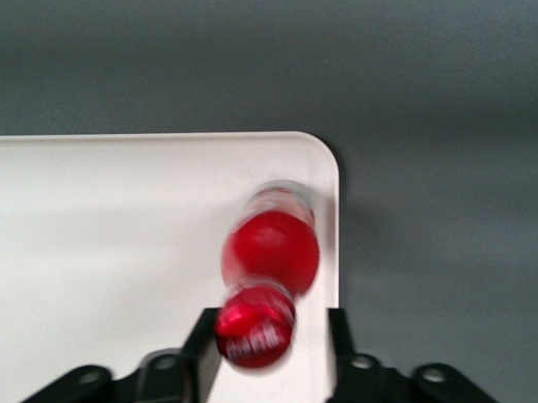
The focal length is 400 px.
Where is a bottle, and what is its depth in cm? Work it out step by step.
Location: (268, 254)
Edge pixels: (221, 270), (314, 279)
Size in the image = √((314 − 221)² + (279 − 270)²) = 93 px
Real size ≈ 4.4 cm
Distance from the camera = focal length × real size ÷ size in the image = 400 × 4.4 ÷ 93 = 18.9 cm
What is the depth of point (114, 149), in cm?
31.4
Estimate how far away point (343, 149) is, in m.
0.308
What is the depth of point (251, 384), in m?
0.326
